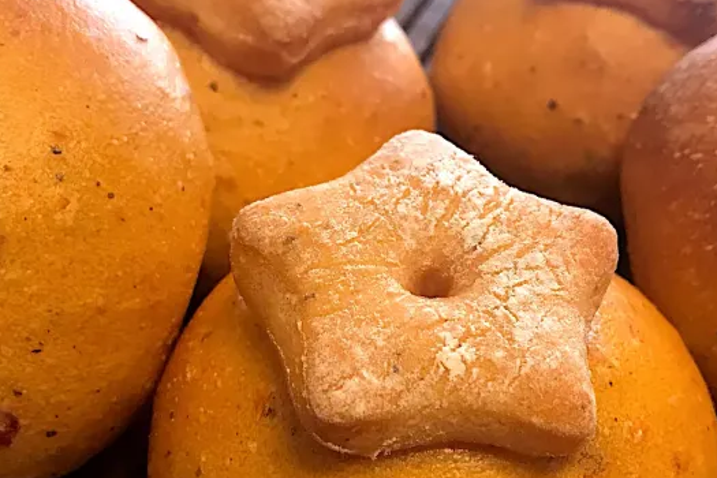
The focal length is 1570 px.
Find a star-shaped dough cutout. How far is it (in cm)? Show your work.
Pixel: (428, 303)
Edges: (231, 243), (586, 355)
Size in pixels = √((586 − 231)² + (355 − 243)²) = 372 px
Actual size ≈ 5.4 cm
Distance = focal length × actual size ÷ size in pixels = 1570 × 5.4 ÷ 372 = 22.8 cm
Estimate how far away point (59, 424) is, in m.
0.25
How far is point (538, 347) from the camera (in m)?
0.22
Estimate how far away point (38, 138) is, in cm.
23.4
